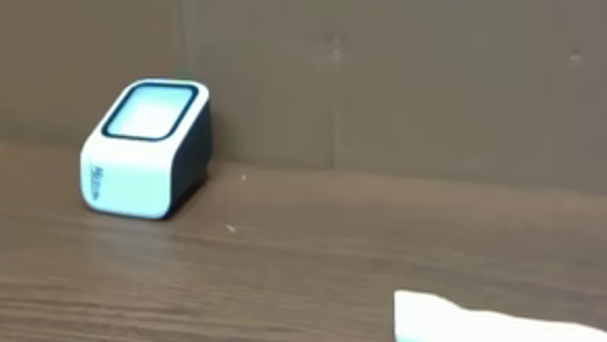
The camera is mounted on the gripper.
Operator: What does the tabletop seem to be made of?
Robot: Dark brown wood
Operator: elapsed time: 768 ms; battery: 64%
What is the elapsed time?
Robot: The elapsed time is 768 ms.
Operator: Report the depth value at the spot at pixel (62, 314). Use centimeters. Digits only.
Robot: 43.0
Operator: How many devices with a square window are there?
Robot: There is one device with a square window.
Operator: How far does the spot at pixel (230, 272) lie from the point of view of this shot, in centimeters? Digits only.
Robot: 47.7
Operator: how far away is the scanner at (145, 145) from the camera in this shot
Use centimeters. Digits only.
Robot: 55.1
Operator: Estimate the distance between the camera and the spot at pixel (242, 122). Use centimeters. Digits only.
Robot: 66.3
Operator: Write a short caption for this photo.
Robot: A small white and black device with a glassy window sits on a brown surface near a wall.
